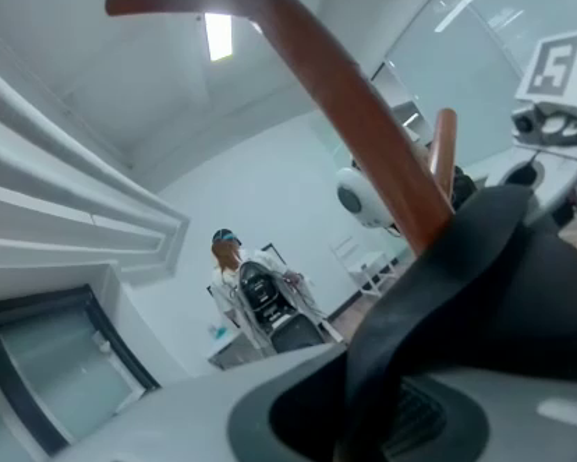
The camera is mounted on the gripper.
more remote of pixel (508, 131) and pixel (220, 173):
Pixel (220, 173).
